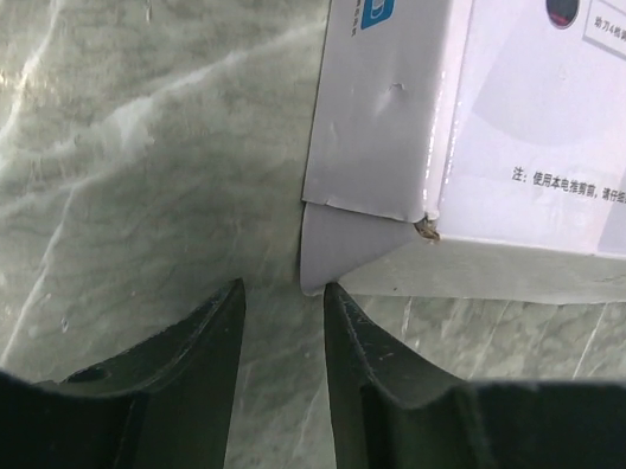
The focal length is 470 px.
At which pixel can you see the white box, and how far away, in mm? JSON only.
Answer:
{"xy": [540, 92], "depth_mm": 123}

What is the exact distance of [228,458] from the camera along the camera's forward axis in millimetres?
161

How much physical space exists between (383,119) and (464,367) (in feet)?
0.45

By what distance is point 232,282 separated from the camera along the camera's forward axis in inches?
5.62

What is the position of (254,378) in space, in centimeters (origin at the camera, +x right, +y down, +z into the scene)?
(-2.1, 5.0, 16.1)

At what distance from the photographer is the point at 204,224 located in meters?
0.14

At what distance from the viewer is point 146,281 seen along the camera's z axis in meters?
0.14

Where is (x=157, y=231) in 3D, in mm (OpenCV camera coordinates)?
(-47, -1, 138)

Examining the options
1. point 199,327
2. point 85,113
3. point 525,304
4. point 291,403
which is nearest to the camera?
point 199,327

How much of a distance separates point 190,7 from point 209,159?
0.04m

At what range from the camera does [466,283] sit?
0.17 m

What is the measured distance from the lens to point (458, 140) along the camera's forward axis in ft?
0.37

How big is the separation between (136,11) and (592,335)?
268mm

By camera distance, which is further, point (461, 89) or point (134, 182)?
point (134, 182)

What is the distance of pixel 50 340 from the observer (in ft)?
0.42

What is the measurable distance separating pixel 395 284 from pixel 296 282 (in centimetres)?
3.4

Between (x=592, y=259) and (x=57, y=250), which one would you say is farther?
(x=592, y=259)

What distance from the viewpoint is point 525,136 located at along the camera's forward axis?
0.12 m
